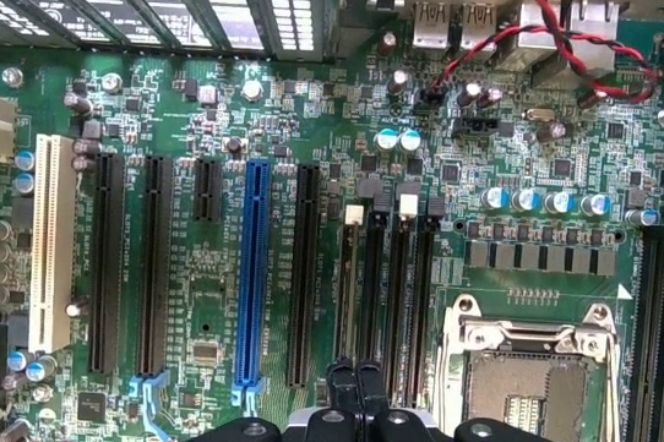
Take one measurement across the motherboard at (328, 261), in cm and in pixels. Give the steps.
True span ≈ 26.6 cm
Edges: (5, 279), (641, 244)
Apparent span = √((641 - 5)² + (279 - 244)²) = 637 px
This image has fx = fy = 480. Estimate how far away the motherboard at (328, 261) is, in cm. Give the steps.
Distance = focal length × true span / apparent span = 480 × 26.6 / 637 = 20.0 cm
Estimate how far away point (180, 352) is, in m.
0.203
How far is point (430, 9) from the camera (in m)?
0.179
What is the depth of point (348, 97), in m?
0.198
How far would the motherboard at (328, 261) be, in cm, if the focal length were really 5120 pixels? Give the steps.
Distance = focal length × true span / apparent span = 5120 × 26.6 / 637 = 213.8 cm
